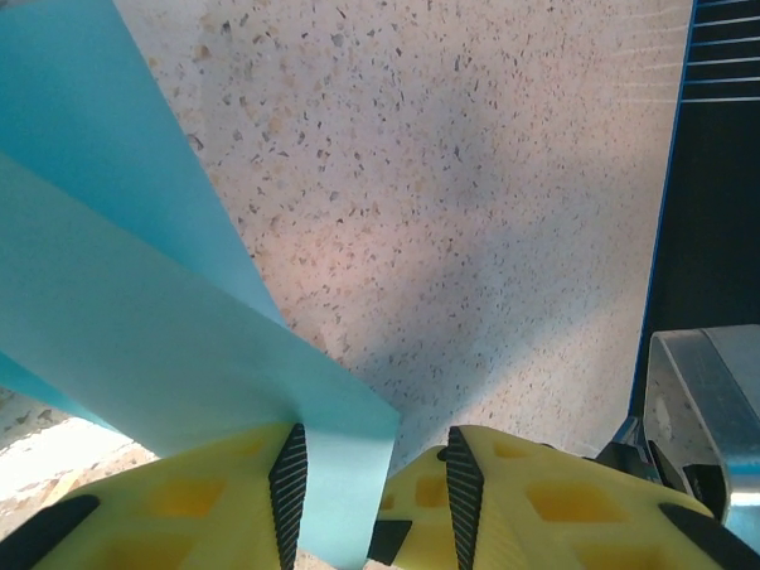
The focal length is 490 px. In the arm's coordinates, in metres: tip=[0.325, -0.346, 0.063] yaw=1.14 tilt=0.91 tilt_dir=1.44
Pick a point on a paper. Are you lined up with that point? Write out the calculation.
Paper: pixel (66, 97)
Spot straight below the gripper: (292, 406)
Gap right in the picture ≈ -0.027 m
Gap up in the picture ≈ 0.064 m
Picture right, in the arm's axes = (cos(yaw), sin(yaw)) = (cos(1.14), sin(1.14)) = (0.418, 0.909)
Picture up, in the arm's axes = (-sin(yaw), cos(yaw)) = (-0.909, 0.418)
Move = gap right · picture right + gap up · picture up = -0.027 · (0.418, 0.909) + 0.064 · (-0.909, 0.418) = (-0.069, 0.002) m
Goal = tip + move = (0.325, -0.346) + (-0.069, 0.002) = (0.256, -0.344) m
Distance to move = √((-0.069)² + 0.002²) = 0.069 m
Lined up (within 0.02 m)? 0.069 ≥ 0.02, so no
